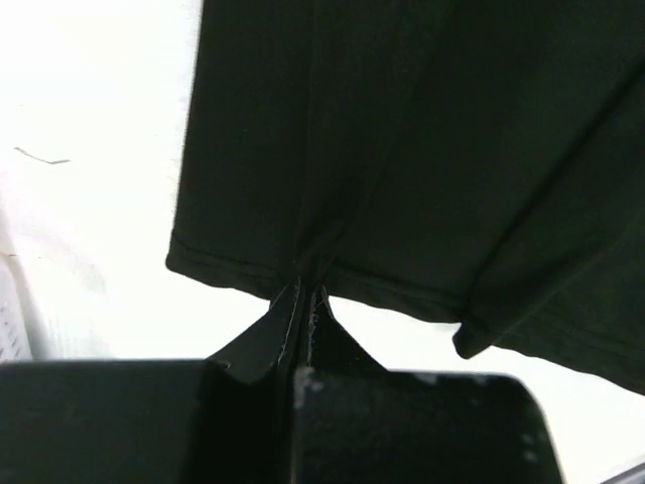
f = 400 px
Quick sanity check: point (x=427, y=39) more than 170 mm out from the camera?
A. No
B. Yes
A
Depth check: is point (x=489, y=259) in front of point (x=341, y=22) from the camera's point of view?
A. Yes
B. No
B
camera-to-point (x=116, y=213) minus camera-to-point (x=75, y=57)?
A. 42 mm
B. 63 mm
A
